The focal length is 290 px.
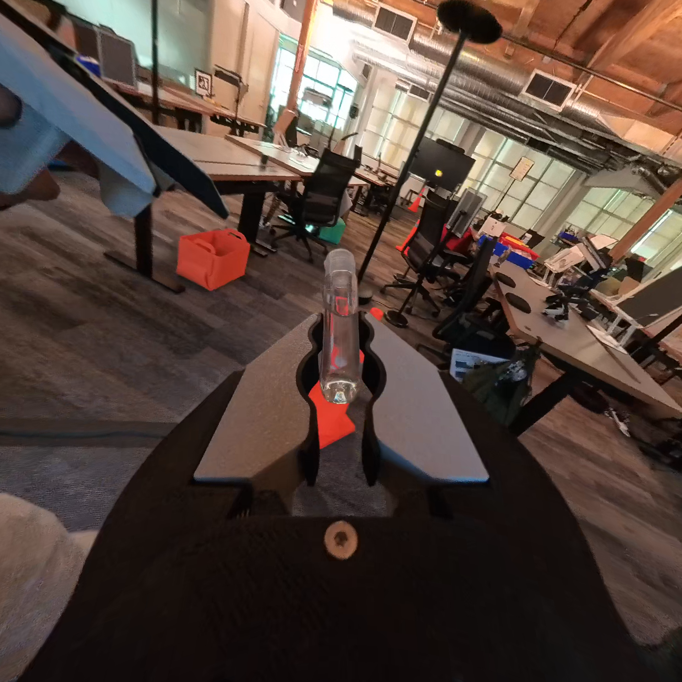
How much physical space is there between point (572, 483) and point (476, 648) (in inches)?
96.14

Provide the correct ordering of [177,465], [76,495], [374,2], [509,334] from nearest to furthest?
[177,465], [76,495], [509,334], [374,2]

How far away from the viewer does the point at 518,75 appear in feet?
14.724

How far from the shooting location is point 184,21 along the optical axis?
188.24 inches

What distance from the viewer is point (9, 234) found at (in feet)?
5.581

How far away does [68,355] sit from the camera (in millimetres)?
1251

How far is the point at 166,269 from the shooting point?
6.598 ft

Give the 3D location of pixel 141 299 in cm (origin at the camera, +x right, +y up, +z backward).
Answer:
(-116.8, 24.0, -167.3)

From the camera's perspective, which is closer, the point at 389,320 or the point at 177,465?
the point at 177,465

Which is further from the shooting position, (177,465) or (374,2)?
(374,2)

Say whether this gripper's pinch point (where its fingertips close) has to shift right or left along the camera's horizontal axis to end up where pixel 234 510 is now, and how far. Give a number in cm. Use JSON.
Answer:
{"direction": "left", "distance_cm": 2.2}

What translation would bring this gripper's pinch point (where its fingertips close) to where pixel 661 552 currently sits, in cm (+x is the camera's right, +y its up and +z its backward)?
(183.1, -121.9, -147.9)

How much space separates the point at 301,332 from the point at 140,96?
3.766m

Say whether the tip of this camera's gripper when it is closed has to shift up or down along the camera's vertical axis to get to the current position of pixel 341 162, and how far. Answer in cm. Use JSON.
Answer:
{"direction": "up", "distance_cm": 157.2}

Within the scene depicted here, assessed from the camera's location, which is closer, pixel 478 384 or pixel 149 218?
pixel 478 384

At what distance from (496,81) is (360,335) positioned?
6694mm

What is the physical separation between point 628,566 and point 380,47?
7.246m

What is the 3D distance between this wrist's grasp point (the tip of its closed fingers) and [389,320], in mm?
2494

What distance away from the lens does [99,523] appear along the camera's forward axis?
0.868 m

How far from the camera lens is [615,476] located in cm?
203.0

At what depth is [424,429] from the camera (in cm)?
7.5

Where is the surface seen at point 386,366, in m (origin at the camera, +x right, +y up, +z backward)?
(0.015, -0.009, -0.096)

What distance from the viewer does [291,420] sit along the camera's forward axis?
3.01 inches

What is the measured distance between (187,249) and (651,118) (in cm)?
703.7

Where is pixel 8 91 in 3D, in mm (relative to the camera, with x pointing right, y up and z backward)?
(-133, 100, -114)

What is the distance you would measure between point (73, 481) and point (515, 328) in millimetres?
1736

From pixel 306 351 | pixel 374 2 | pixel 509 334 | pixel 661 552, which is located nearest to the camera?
pixel 306 351
